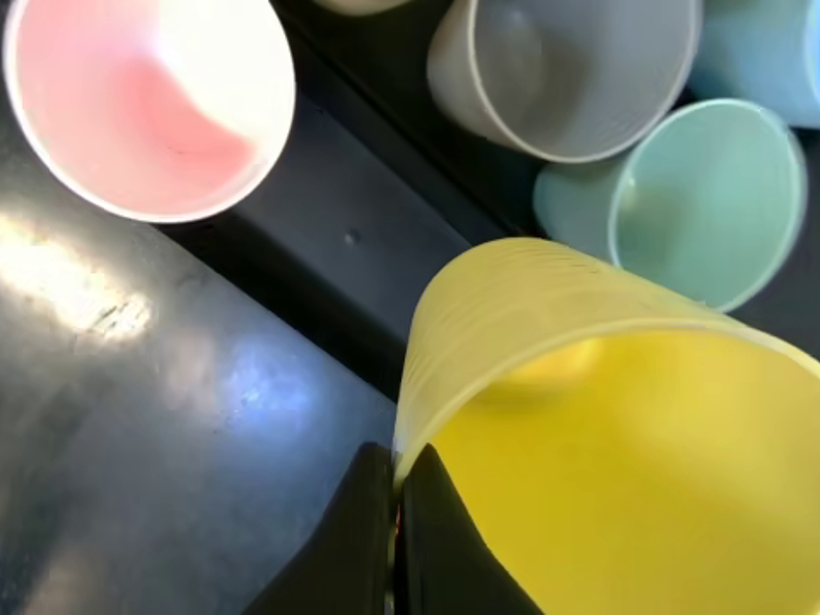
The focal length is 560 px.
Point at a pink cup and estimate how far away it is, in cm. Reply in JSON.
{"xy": [151, 103], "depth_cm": 21.7}
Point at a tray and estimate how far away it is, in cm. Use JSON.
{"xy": [342, 292], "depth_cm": 26.6}
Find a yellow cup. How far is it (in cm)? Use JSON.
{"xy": [634, 446], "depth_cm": 14.0}
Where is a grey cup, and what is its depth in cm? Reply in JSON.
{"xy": [566, 69], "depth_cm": 24.7}
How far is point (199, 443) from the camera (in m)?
0.269
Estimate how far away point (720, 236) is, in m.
0.230
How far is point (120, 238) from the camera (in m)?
0.240
